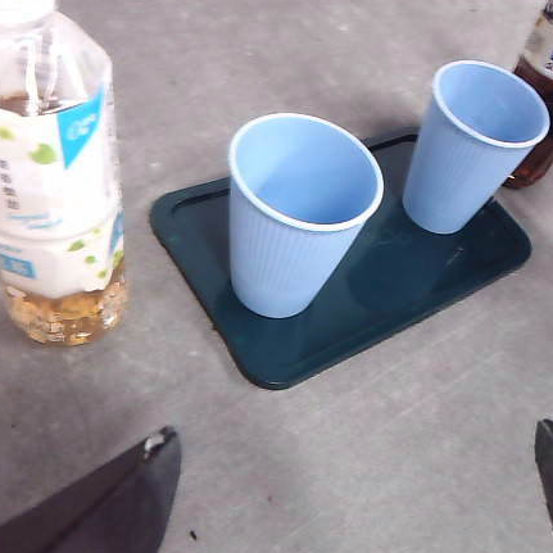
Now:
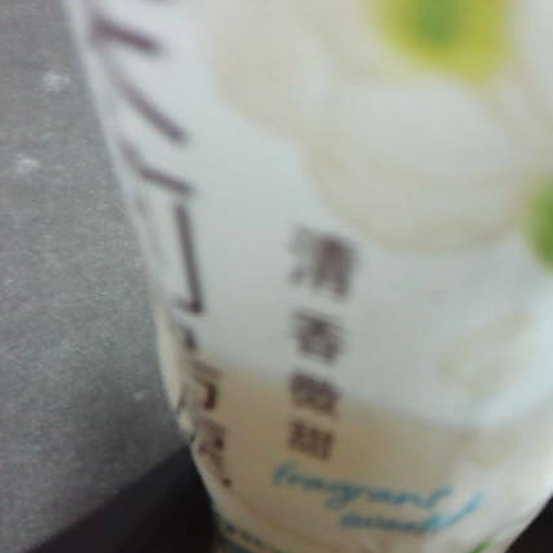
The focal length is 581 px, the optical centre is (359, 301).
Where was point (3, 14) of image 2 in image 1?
out of view
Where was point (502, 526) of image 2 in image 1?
[85, 234]
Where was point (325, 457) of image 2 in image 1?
[18, 208]
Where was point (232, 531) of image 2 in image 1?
[1, 247]
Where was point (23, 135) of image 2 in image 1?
out of view
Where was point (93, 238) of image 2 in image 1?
out of view
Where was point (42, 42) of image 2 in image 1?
out of view
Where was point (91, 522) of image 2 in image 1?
on the gripper
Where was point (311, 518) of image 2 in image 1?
[21, 230]
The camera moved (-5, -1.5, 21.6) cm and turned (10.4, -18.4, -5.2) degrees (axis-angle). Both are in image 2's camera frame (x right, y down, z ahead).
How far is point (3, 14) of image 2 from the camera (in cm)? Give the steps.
Match in image 1: out of view, so can't triangulate
Estimated depth ≈ 35.6 cm
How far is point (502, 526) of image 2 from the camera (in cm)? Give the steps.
Match in image 1: (85, 234)
Lens distortion: small
Corrected for the turn = (85, 234) rotated by (-10.4, 18.4, 5.2) degrees = (292, 328)
Parallax in x = 292 − 502 = -210 px
Pixels from centre = 292 − 359 = -67 px
Depth = (focal length × move right − pixels from centre × move ahead) / parallax = (581 × (-5) − (-67) × 21.6) / (-210) = (-2905 − (-1447.2)) / (-210) = -1457.8 / (-210) = 6.9 cm
